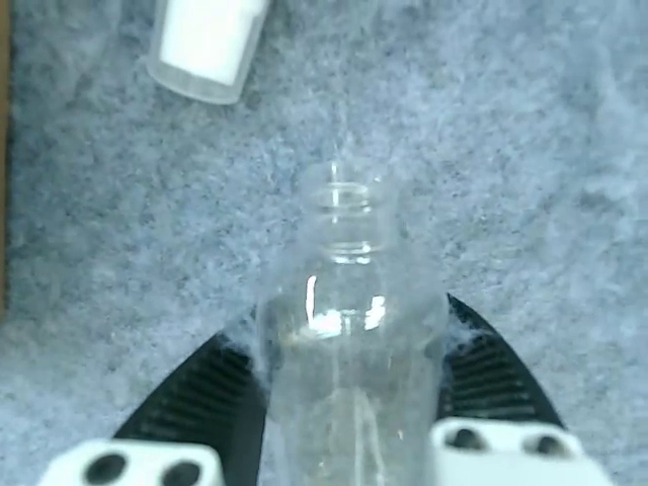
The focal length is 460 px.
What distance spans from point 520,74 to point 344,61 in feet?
0.119

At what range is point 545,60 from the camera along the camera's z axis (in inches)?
3.65

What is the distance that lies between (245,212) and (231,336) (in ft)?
0.099

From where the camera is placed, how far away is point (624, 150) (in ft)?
0.329

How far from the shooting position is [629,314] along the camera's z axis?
0.120 metres

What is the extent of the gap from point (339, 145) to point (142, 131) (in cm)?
4.4

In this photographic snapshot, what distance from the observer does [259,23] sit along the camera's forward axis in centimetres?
8.5

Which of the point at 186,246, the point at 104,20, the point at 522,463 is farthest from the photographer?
the point at 186,246

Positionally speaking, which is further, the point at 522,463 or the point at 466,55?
the point at 466,55

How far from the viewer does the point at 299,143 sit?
0.337 ft

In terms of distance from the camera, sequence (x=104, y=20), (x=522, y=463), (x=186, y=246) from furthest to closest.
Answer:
(x=186, y=246)
(x=104, y=20)
(x=522, y=463)

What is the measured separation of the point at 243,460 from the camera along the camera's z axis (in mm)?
86

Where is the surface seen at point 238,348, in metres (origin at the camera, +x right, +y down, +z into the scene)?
(-0.020, 0.026, 0.109)

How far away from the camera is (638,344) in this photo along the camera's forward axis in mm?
124

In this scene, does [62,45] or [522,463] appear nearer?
[522,463]

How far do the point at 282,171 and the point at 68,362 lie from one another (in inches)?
3.48

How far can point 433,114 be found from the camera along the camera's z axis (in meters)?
0.099

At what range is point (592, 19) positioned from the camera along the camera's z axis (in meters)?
0.089

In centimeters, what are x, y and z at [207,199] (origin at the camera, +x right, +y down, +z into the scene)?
(-2.8, -1.0, 11.0)

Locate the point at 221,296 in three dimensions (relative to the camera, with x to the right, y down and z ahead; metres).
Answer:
(-0.027, 0.015, 0.122)

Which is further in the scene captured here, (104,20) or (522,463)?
(104,20)
